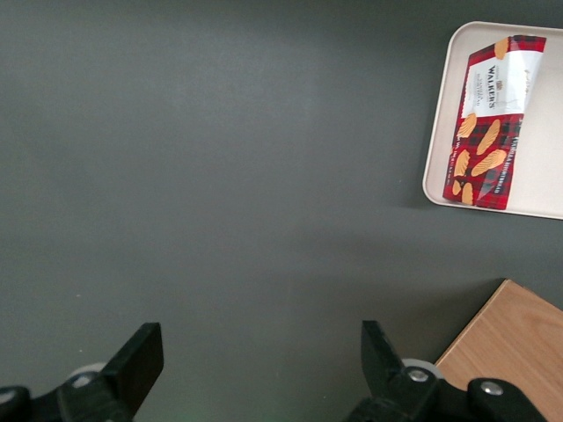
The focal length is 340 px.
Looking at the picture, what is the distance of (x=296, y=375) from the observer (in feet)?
2.051

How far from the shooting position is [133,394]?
12.1 cm

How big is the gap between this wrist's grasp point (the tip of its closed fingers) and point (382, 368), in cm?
6.7

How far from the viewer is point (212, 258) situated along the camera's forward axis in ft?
1.933

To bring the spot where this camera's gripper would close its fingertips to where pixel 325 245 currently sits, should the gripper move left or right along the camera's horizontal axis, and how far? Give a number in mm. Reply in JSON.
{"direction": "right", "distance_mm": 80}

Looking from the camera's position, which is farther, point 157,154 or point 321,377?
point 321,377

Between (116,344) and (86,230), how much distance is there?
8.77 inches

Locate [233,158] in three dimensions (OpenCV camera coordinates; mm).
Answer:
(-82, -92, 551)

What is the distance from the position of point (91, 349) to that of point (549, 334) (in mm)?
747

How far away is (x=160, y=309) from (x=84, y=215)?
0.211m

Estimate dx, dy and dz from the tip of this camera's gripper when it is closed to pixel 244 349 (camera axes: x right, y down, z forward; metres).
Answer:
(-0.059, 0.192, 0.458)

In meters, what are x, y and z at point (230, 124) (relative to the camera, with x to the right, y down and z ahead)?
(-0.086, -0.145, 0.541)

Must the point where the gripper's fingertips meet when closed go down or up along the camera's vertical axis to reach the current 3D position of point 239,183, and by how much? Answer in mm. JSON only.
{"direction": "up", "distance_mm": 105}

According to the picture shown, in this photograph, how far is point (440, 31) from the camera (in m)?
0.492

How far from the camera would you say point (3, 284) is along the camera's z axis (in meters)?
0.631

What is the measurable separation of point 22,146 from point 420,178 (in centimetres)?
66.1

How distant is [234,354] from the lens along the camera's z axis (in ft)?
2.052

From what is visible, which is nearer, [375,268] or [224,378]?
[375,268]

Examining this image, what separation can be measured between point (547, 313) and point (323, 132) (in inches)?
15.71

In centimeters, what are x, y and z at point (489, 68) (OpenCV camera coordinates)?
(26.7, -19.2, 44.0)

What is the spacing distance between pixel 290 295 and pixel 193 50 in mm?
427

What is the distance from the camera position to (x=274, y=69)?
519 mm

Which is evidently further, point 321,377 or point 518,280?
point 321,377

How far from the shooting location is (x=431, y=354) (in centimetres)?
59.6

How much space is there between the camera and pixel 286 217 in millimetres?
565
